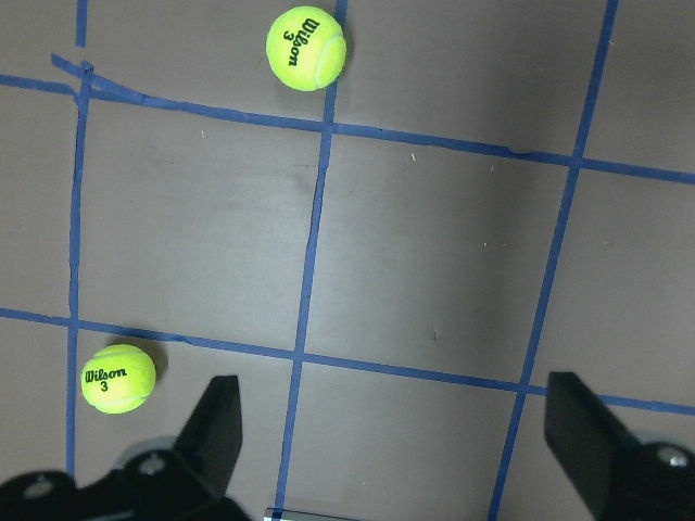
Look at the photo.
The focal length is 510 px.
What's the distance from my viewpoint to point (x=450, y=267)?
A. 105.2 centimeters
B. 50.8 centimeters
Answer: B
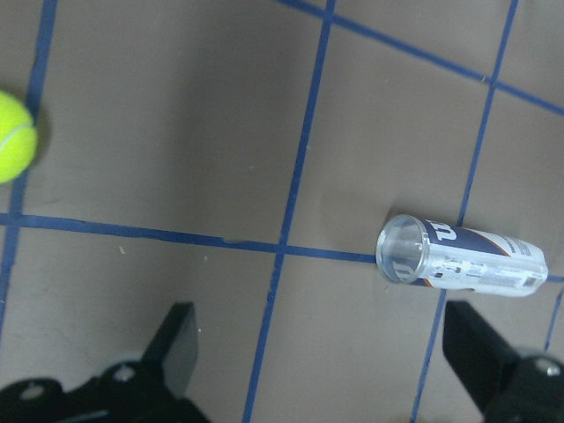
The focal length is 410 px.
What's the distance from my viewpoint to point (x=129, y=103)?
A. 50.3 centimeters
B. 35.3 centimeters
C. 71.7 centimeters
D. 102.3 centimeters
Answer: B
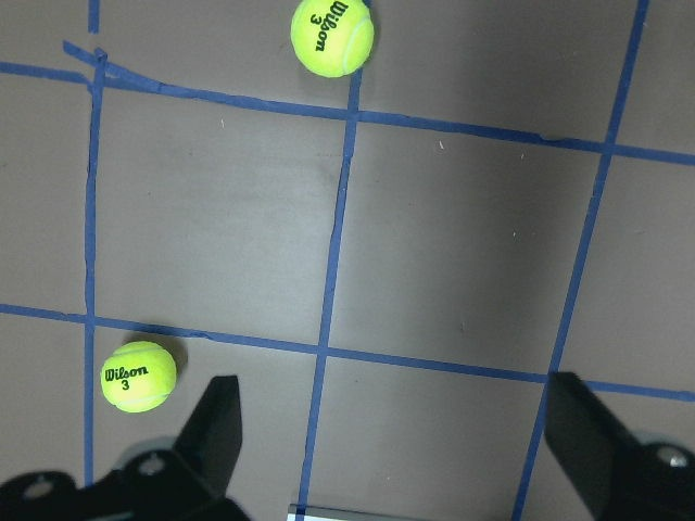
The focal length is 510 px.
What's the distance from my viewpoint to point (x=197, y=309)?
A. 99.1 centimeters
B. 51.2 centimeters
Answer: B
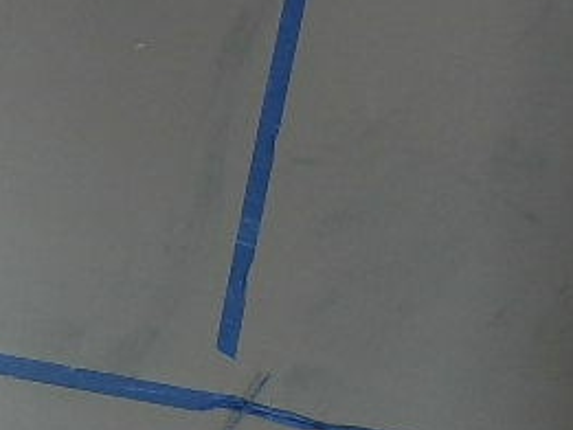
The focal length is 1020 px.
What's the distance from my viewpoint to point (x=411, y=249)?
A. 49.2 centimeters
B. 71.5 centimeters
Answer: A
